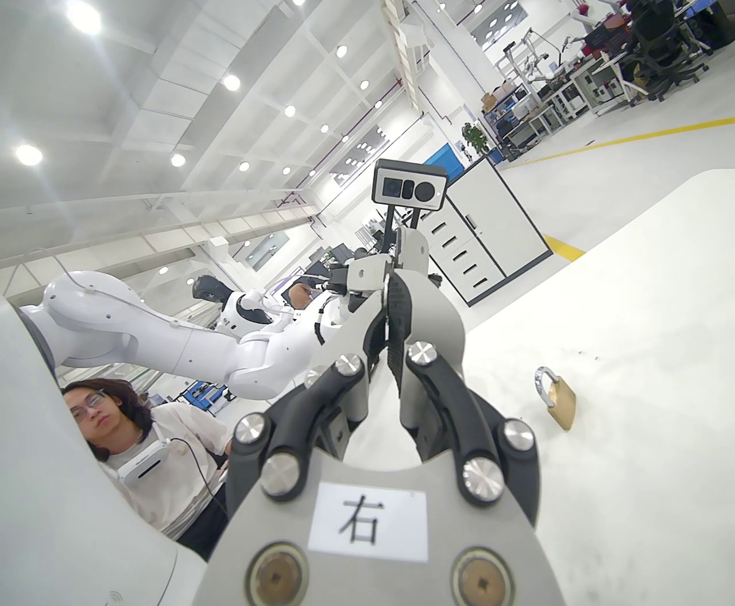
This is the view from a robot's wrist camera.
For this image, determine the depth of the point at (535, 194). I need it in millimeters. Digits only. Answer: 3474
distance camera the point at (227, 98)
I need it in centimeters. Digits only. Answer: 368.4
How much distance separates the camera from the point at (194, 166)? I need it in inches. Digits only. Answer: 165.4
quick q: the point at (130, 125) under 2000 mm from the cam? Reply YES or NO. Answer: NO
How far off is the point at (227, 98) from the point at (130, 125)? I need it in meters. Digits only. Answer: 1.310
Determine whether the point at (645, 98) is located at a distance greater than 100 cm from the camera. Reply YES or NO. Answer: YES
